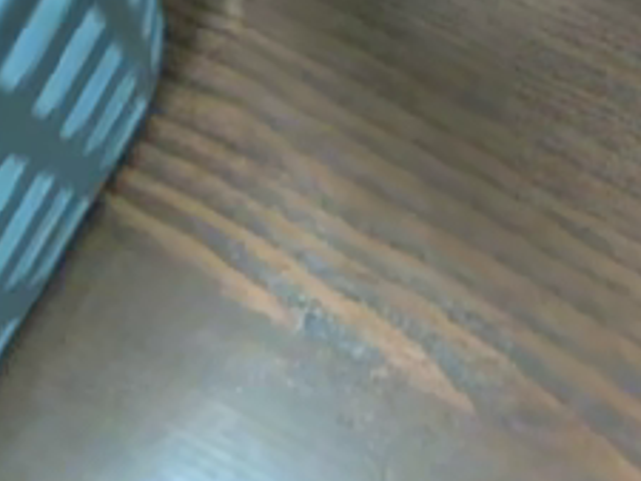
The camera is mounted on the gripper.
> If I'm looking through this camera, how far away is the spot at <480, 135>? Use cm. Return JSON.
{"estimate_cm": 29.7}
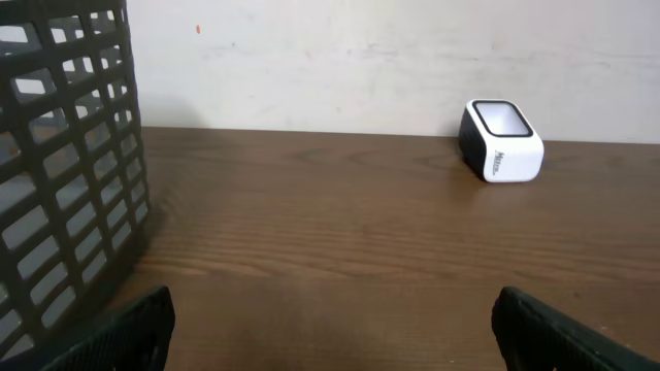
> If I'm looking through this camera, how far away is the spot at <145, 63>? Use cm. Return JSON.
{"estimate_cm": 54.9}
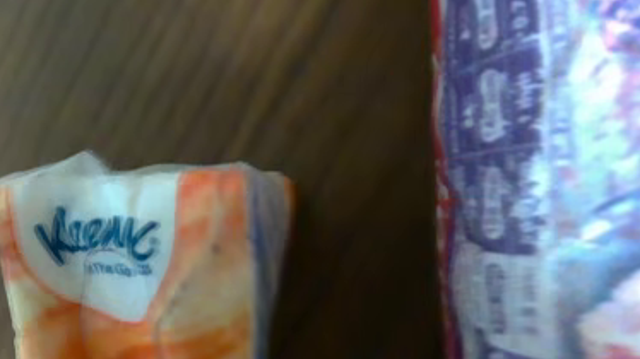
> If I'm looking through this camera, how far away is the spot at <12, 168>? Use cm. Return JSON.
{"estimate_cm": 11.5}
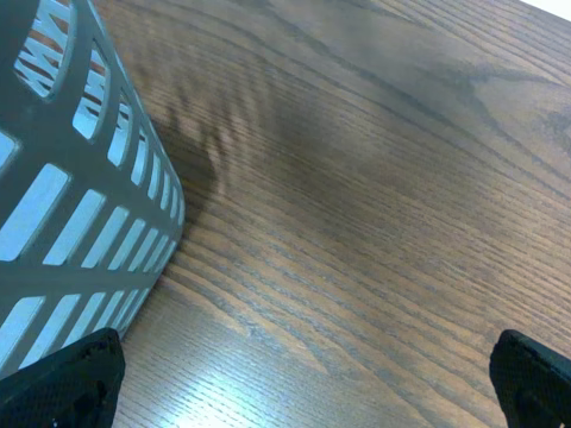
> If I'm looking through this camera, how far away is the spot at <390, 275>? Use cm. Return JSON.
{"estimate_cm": 27.8}
